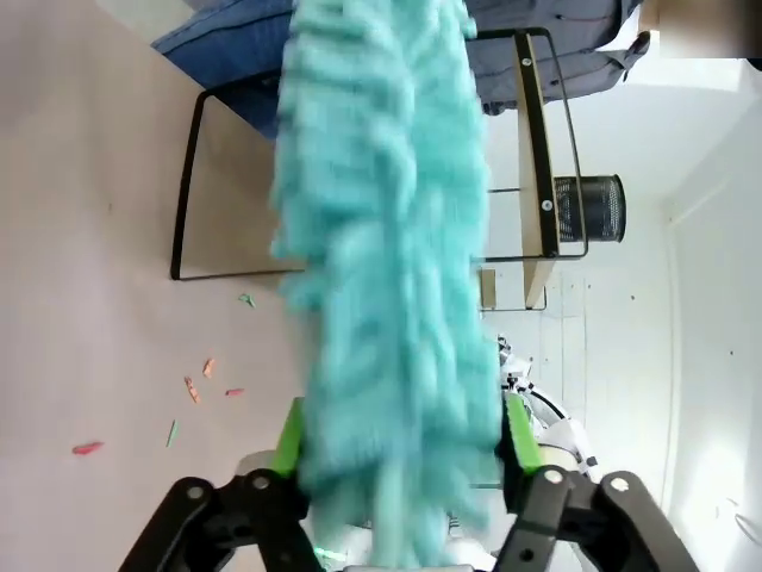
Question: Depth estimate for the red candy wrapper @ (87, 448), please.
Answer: 26.9 cm

